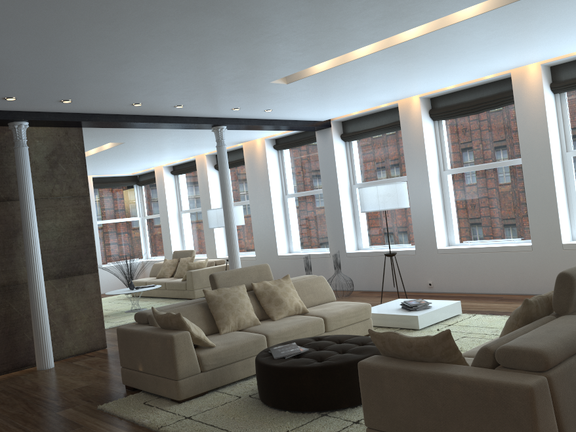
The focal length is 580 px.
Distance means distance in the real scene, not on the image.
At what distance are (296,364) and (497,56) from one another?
14.9ft

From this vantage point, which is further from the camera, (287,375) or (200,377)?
(200,377)

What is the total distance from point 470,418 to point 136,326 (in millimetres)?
3428

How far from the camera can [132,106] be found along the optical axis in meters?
7.10

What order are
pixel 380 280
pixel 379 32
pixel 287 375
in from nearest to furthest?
pixel 287 375
pixel 379 32
pixel 380 280

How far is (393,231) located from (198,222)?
5728 millimetres

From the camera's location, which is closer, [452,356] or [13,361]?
[452,356]

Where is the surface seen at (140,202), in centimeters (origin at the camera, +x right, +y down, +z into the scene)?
(-408, -37, 1592)

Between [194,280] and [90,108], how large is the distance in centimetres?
504

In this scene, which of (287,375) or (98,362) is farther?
(98,362)

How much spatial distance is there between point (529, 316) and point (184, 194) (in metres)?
11.7

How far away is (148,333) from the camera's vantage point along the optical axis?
502cm

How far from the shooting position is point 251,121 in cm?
898

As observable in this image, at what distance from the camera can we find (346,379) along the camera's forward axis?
165 inches

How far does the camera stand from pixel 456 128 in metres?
8.91

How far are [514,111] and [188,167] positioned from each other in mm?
8066

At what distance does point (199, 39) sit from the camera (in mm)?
4816

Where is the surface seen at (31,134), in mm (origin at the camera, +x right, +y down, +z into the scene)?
(-3168, -1007, 7087)

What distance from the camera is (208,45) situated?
5.03m

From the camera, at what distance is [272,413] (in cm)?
428

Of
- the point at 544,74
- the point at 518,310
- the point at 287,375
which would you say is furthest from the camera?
the point at 544,74

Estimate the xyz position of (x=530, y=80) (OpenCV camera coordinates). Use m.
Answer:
(3.17, -1.77, 7.68)

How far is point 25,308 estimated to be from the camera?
6.89m
